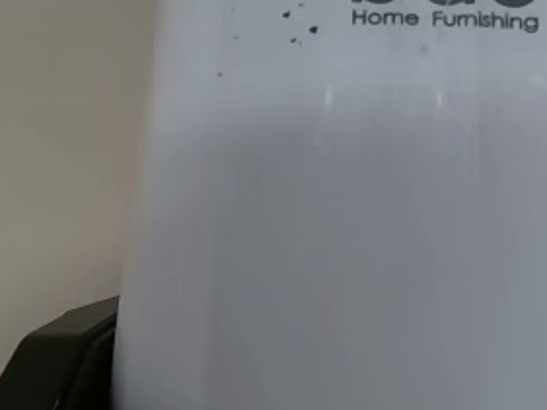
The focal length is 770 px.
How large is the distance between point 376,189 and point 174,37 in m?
0.028

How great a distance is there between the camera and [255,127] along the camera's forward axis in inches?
2.99

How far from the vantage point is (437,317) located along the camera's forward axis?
6.6 cm

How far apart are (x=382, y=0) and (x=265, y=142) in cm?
1.9

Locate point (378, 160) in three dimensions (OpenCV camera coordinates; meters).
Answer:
(0.010, -0.004, 0.072)

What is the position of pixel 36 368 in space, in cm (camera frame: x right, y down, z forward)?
(-2.2, 1.6, 7.4)

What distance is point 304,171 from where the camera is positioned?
0.073 meters

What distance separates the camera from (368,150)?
0.239 feet

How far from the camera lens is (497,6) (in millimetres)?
77

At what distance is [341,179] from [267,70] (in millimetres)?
14

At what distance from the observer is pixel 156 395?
0.069 m

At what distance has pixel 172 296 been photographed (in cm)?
7.2

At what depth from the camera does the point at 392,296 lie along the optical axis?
0.221ft

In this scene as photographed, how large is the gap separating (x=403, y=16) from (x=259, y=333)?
0.114 ft

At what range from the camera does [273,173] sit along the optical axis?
74mm

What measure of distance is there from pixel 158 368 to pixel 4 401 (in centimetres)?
1.4

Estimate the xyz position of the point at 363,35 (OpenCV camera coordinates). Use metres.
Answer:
(0.009, -0.017, 0.078)

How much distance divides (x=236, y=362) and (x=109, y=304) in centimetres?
2.7
